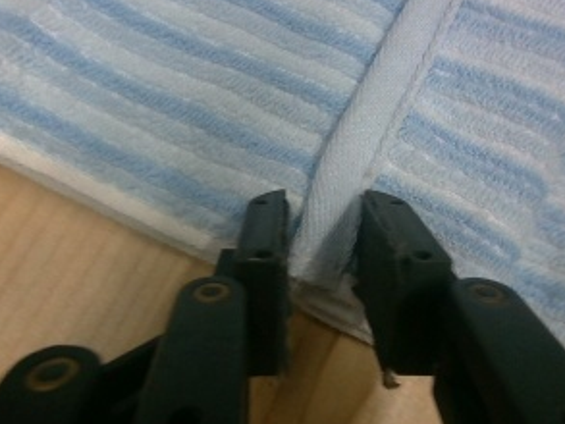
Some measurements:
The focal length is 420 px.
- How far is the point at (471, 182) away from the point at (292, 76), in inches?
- ~2.4 inches
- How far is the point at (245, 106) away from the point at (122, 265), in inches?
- ~2.2 inches
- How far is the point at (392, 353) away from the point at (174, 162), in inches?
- ~3.0 inches
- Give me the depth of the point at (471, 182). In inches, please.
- Looks like 4.7 inches.
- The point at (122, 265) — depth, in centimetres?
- Maybe 11.4 centimetres.
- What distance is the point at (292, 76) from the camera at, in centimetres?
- Estimated at 12.4 centimetres.
